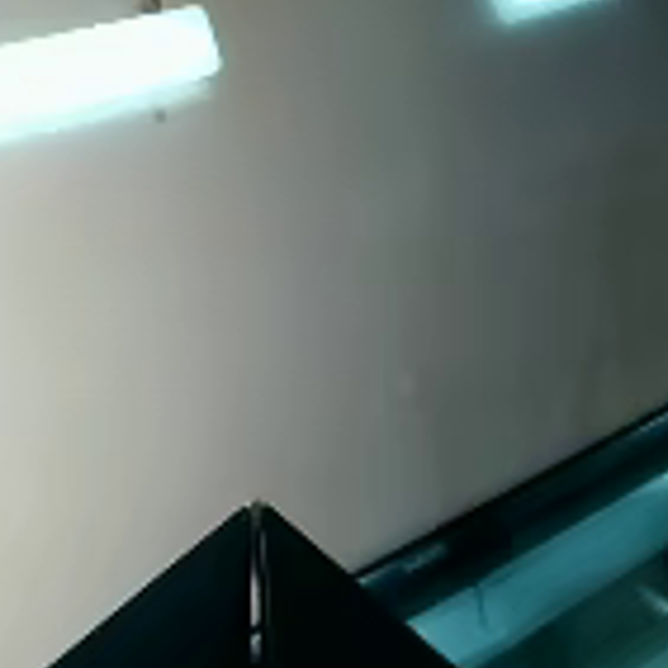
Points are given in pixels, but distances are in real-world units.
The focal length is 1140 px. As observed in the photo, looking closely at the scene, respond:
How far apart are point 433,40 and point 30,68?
0.687 ft

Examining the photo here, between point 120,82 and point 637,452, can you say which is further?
point 637,452

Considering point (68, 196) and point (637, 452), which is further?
point (637, 452)

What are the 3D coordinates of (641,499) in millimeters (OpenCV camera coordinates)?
(173, 94, 654)

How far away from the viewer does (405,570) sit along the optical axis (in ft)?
1.883

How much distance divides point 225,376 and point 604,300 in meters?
0.241

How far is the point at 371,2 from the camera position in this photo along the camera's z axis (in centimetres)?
55.6

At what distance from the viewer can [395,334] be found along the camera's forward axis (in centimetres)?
56.1

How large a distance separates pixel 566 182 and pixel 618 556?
0.208 m

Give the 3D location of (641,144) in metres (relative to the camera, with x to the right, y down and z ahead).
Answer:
(0.171, -0.106, 0.654)

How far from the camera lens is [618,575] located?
2.104 ft

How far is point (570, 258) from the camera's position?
2.049 feet

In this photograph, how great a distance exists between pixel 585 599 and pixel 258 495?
0.706 ft

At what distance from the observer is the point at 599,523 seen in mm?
635

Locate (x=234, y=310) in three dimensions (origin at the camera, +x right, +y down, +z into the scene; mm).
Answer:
(-45, -11, 510)

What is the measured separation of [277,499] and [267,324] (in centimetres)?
8.1

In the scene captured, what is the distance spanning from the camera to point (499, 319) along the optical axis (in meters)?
0.599

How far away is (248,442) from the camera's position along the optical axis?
0.515 m

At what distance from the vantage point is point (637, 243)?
0.652m

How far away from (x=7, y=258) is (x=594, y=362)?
33.5 cm
